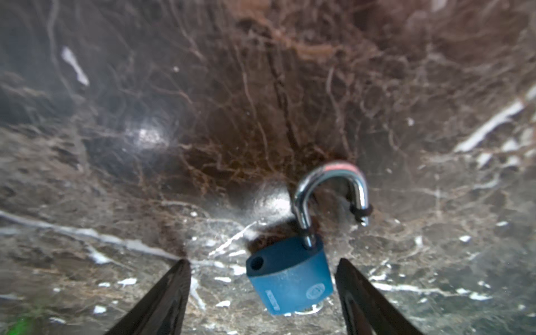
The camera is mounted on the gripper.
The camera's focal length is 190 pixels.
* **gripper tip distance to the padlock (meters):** 0.019
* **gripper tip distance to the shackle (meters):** 0.060
